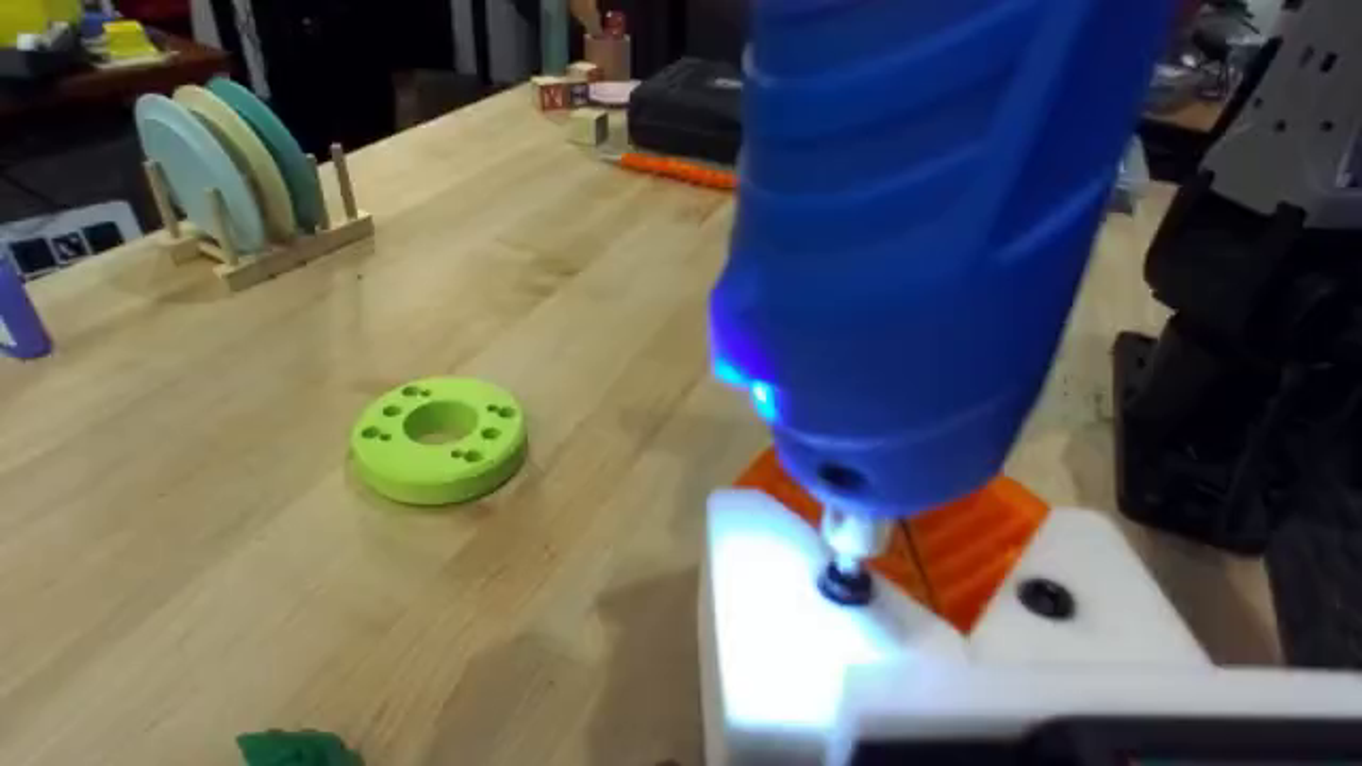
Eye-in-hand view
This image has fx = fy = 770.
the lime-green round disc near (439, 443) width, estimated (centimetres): 8.8
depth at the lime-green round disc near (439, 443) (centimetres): 41.9
